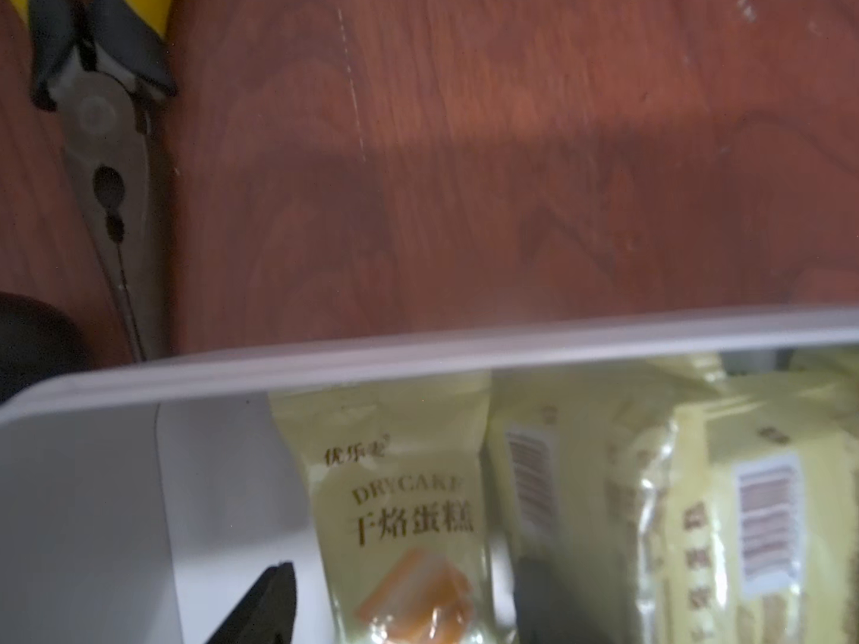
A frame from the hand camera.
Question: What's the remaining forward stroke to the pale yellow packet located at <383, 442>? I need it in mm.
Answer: About 17 mm along the axis.

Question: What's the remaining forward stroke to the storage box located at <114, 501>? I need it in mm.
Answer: About 8 mm along the axis.

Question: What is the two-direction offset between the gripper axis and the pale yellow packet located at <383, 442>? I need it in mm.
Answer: The in-plane displacement from the gripper axis to the pale yellow packet located at <383, 442> amounts to 7 mm to the left and 23 mm up.

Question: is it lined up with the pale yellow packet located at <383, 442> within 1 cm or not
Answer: Nope

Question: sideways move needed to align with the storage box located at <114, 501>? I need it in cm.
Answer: Roughly 7.1 cm to the left for the storage box located at <114, 501>.

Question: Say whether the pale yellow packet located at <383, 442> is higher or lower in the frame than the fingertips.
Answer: The pale yellow packet located at <383, 442> is higher in the frame.

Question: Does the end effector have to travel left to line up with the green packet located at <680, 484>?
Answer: Nope

